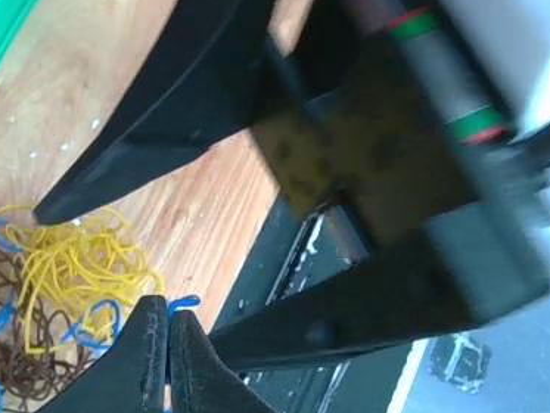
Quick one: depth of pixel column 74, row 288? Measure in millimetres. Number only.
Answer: 380
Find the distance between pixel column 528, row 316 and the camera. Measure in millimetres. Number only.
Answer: 578
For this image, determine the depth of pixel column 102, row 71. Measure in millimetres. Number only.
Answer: 414
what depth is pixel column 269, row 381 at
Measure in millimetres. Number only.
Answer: 444
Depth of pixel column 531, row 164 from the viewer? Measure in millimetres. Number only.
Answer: 140
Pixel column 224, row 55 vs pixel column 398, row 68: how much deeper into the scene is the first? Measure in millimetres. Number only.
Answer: 30
